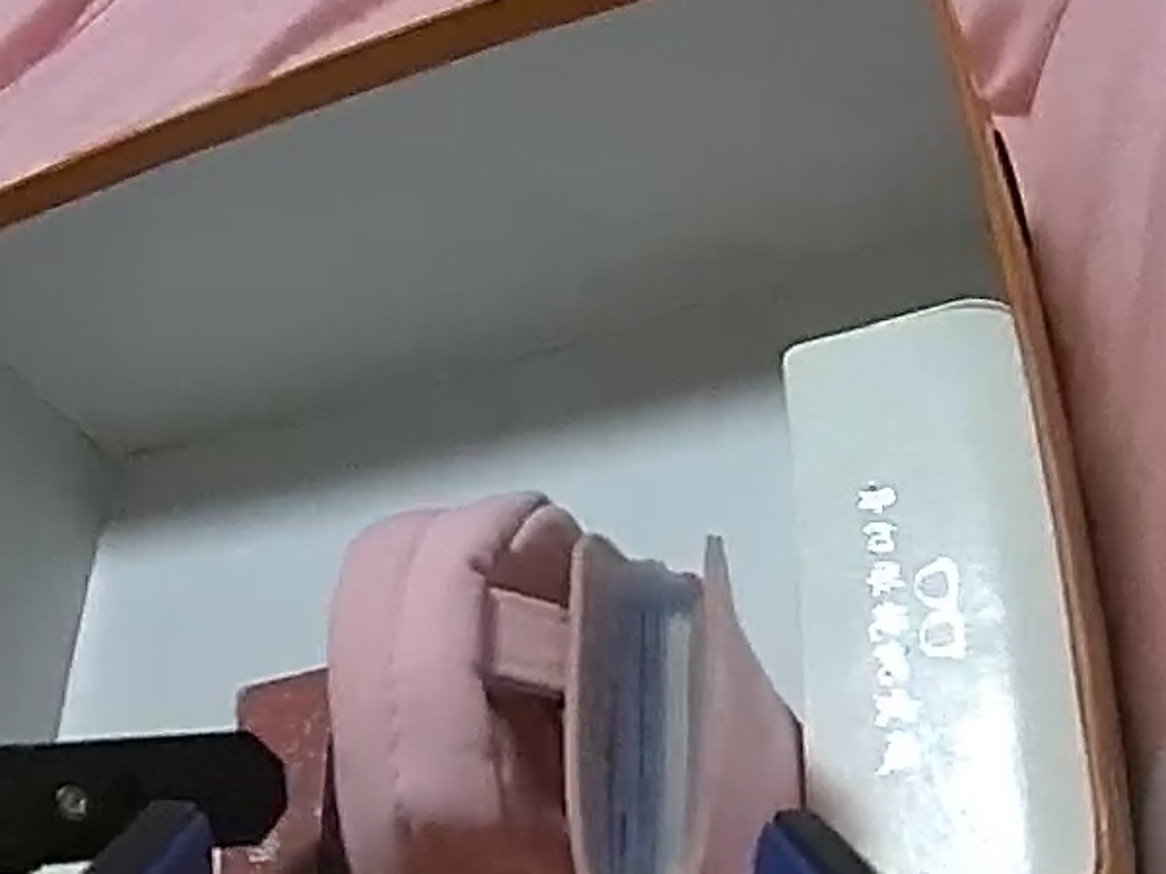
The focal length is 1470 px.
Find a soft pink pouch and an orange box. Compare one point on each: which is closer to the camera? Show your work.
Soft pink pouch: at (562, 740), depth ≈ 23.1 cm
Orange box: at (529, 239), depth ≈ 37.9 cm
Depths: 23.1 < 37.9
Closer: soft pink pouch
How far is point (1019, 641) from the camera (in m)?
0.28
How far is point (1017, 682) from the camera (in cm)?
27.0
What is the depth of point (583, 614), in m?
0.24
